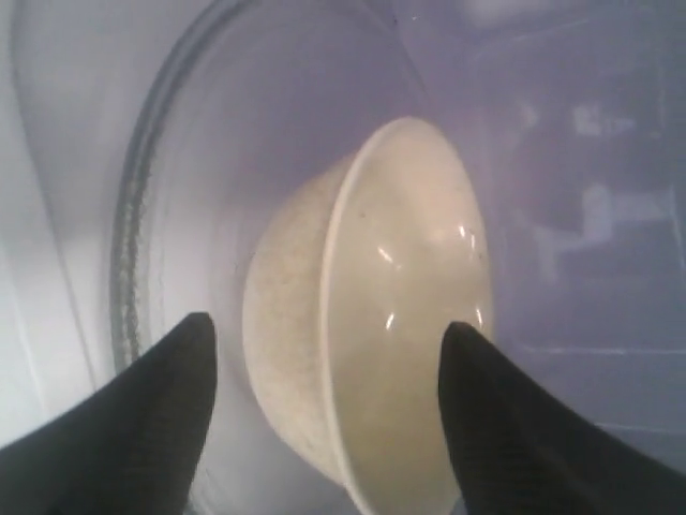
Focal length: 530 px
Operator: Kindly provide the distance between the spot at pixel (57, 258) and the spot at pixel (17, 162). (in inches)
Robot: 0.9
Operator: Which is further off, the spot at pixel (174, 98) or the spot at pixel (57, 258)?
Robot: spot at pixel (174, 98)
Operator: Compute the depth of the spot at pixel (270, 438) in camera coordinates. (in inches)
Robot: 7.1
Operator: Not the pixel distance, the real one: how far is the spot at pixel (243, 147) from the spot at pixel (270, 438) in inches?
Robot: 3.9
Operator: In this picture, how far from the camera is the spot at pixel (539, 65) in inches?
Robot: 12.4
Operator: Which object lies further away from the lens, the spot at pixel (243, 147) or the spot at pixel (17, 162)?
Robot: spot at pixel (243, 147)
